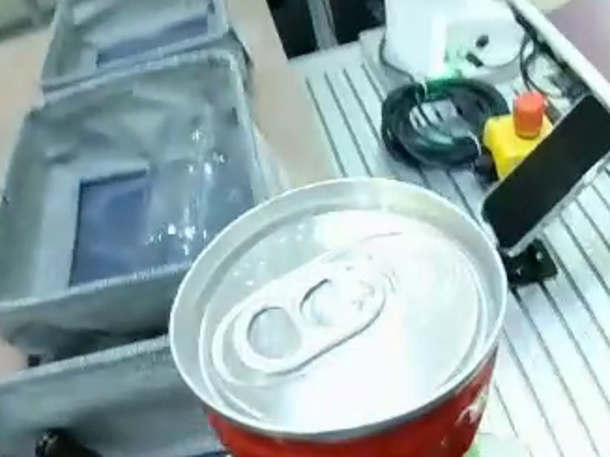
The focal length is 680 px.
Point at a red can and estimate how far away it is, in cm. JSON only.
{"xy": [337, 321], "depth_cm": 9.5}
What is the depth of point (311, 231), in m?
0.111
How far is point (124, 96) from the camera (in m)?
0.658
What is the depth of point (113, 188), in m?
0.677
